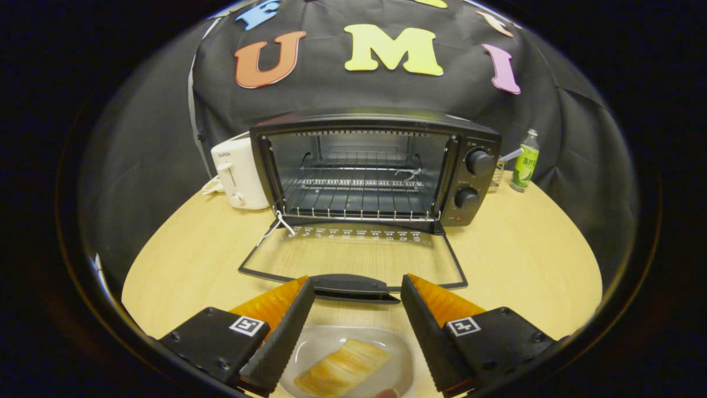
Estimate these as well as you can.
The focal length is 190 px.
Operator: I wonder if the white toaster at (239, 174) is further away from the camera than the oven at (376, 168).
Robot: no
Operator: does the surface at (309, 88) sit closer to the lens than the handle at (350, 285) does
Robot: no
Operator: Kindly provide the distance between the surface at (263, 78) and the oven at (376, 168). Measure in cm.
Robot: 60.2cm
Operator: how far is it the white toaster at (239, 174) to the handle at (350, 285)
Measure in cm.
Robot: 28.1cm
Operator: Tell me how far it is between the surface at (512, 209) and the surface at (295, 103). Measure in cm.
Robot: 75.0cm
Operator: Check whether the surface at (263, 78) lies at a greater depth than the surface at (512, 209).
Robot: yes
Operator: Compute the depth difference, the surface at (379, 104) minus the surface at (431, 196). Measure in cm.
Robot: 28.9cm
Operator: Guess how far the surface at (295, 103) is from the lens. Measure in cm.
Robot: 55.8cm
